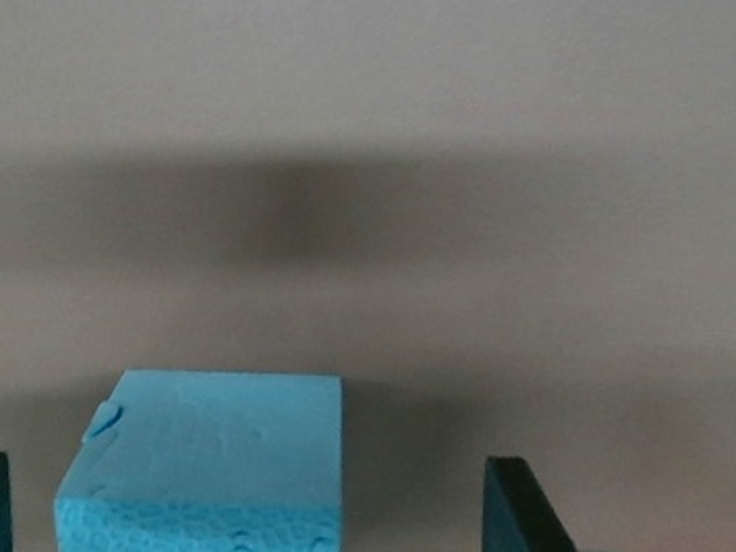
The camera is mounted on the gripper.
Relative to the resting block at x=200, y=492, is steering to the left a move away from or toward it?

toward

Seen through the front of a slide of this image, which side holds the resting block at x=200, y=492, left or right?

left

